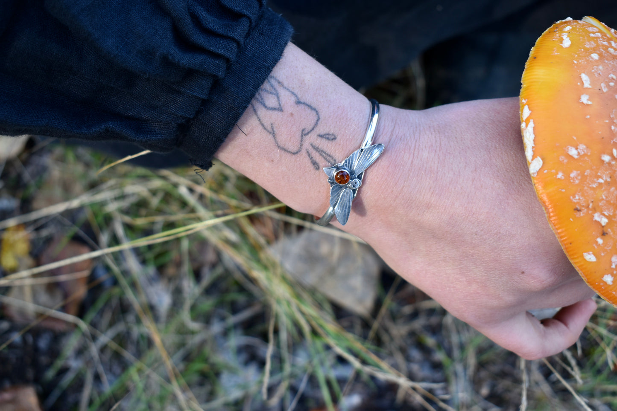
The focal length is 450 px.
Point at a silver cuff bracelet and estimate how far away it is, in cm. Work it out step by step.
Pixel: (351, 174)
Edge pixels: (326, 224), (378, 103)
Span in pixels = √((378 - 326)² + (224 - 103)²) = 132 px
True span ≈ 6.4 cm
Depth = focal length · true span / span in pixels = 450 · 6.4 / 132 = 21.8 cm
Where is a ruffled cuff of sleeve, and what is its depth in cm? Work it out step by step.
Pixel: (235, 88)
Edge pixels: (190, 159), (281, 18)
Span in pixels = √((281 - 190)² + (159 - 18)²) = 168 px
True span ≈ 7.7 cm
Depth = focal length · true span / span in pixels = 450 · 7.7 / 168 = 20.6 cm
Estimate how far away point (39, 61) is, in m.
0.184
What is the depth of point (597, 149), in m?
0.188
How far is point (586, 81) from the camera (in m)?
0.193
